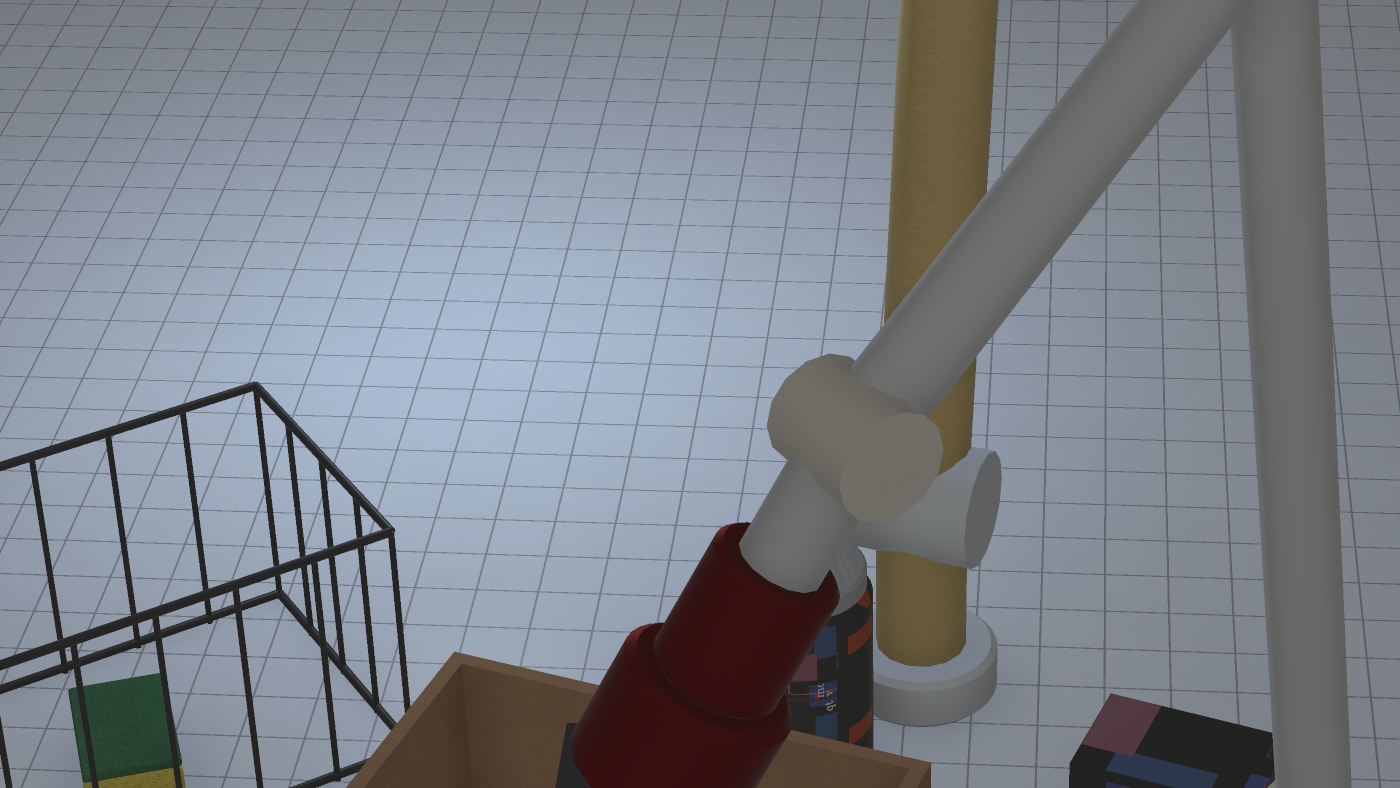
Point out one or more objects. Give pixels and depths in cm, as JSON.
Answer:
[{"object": "sponge", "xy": [126, 734], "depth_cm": 212.9}]

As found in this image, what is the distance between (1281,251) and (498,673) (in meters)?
0.61

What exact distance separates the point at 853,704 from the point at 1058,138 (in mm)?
658

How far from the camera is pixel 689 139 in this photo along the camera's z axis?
2.85 meters

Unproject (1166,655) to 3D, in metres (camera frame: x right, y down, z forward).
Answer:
(0.301, 0.169, 2.230)

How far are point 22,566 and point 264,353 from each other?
30.4 cm

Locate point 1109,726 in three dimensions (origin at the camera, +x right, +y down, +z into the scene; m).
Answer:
(0.242, 0.196, 2.044)

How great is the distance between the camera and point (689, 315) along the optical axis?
2611 millimetres

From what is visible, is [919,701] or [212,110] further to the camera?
[212,110]

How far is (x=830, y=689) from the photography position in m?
2.06

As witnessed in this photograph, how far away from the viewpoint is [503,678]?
80.19 inches

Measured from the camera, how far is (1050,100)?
2891 millimetres

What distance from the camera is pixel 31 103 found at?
2.94 metres

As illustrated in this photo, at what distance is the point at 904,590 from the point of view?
2142 millimetres

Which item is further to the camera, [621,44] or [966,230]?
[621,44]

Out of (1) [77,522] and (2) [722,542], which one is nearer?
(2) [722,542]

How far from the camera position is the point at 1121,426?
2462 millimetres

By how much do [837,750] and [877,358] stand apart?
53.7cm
